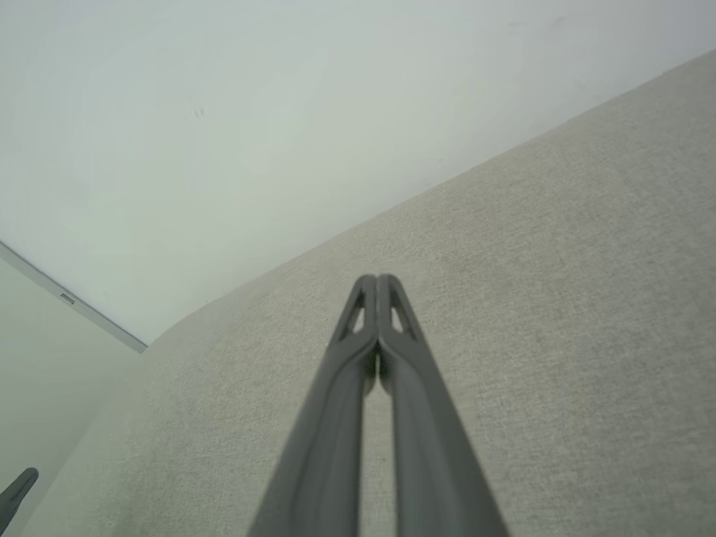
Is the spot at pixel (77, 149) less than 20 inches from the camera?
no
Which is nearer in depth, the spot at pixel (210, 83) or the spot at pixel (74, 158)?
the spot at pixel (210, 83)
For the log: distance between the spot at pixel (74, 158) and the spot at pixel (526, 152)?
33.5 inches
For this image, is the camera closer to the spot at pixel (366, 53) or not, when compared with the spot at pixel (640, 230)?
no
